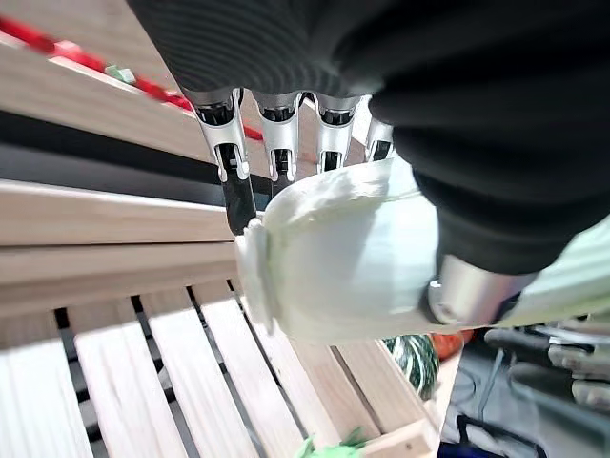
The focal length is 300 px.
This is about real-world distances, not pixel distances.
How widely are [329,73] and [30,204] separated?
0.27 metres

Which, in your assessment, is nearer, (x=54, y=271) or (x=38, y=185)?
(x=38, y=185)

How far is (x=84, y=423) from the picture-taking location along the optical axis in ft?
0.86

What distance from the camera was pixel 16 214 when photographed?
0.742 ft

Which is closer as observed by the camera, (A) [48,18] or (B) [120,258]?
(A) [48,18]

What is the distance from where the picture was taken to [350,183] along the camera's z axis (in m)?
0.12

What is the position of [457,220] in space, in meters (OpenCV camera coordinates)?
(0.032, -0.006, 0.065)

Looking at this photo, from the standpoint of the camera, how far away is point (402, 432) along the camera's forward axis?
1.287ft

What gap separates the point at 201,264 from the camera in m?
0.43

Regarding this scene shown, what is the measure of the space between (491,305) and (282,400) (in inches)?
16.16

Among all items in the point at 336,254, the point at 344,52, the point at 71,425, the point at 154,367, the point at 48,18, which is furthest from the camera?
the point at 154,367

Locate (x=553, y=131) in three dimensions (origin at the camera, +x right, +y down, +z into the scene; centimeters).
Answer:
(3.5, -1.7, 4.4)

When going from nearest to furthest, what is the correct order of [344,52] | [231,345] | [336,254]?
[344,52] < [336,254] < [231,345]

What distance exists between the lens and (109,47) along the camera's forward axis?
232 mm

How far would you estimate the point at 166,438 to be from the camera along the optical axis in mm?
302

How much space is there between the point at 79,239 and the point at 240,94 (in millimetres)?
257

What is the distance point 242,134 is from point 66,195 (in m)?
0.20

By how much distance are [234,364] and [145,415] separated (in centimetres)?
12.5

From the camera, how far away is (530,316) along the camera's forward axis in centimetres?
12.1

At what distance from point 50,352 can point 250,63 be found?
33.7 centimetres

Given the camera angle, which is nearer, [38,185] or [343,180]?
[343,180]

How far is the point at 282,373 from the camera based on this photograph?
1.509 ft

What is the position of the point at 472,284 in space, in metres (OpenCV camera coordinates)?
(0.043, 0.010, 0.081)
